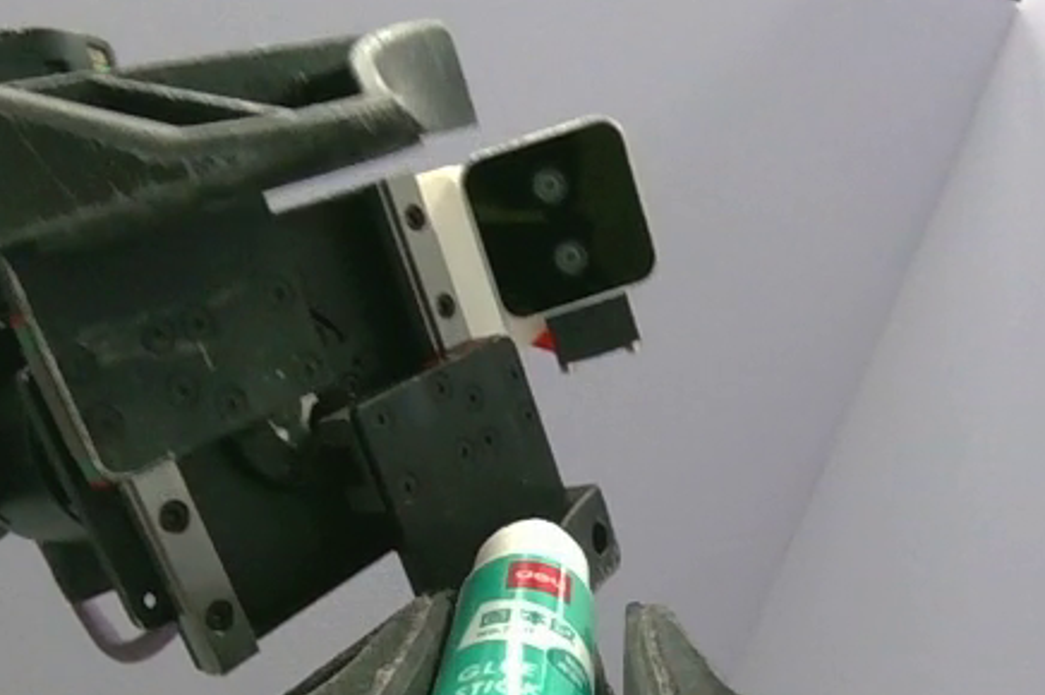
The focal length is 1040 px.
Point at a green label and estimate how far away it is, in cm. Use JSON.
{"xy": [511, 693], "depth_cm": 11.5}
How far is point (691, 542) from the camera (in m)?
0.908
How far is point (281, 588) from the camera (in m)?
0.204
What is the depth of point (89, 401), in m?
0.163
